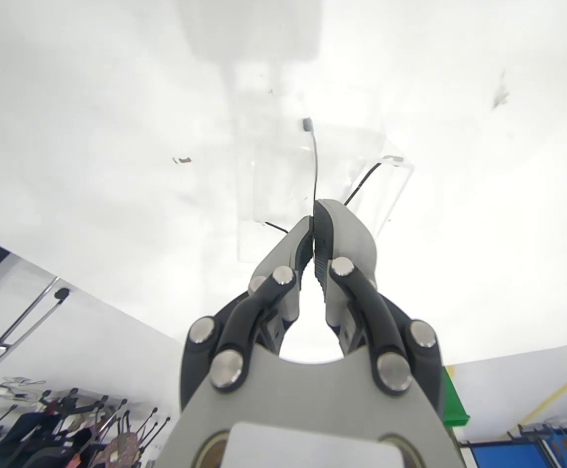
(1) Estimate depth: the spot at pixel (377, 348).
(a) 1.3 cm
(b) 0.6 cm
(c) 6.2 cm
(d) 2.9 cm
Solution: c
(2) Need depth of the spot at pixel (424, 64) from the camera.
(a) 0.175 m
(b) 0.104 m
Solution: b
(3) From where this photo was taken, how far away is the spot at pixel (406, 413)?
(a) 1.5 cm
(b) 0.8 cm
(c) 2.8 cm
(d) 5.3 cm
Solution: d
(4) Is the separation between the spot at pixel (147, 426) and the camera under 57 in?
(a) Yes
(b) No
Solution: b
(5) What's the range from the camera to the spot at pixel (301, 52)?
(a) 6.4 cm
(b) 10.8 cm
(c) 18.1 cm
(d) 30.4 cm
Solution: b
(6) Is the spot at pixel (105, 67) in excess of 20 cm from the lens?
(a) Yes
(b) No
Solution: b
